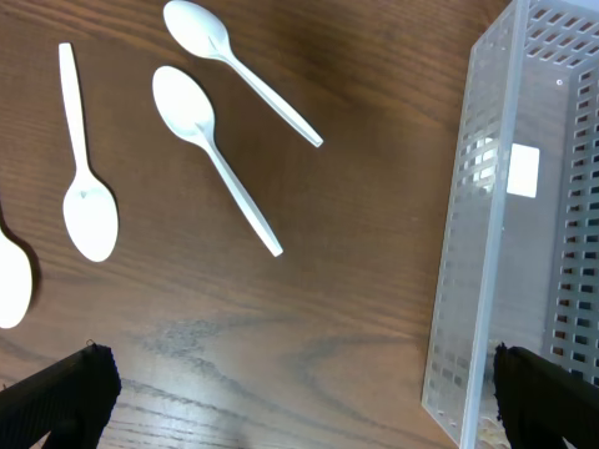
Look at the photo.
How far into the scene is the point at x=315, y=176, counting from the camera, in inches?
13.0

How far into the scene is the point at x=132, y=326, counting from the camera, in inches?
11.9

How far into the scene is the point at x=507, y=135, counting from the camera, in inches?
10.3

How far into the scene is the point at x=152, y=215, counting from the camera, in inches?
12.3

